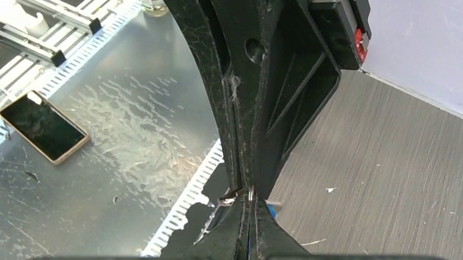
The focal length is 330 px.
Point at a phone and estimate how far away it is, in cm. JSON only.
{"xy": [34, 118], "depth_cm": 60.6}
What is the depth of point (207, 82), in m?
0.142
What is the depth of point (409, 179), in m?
0.650
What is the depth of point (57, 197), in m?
0.553
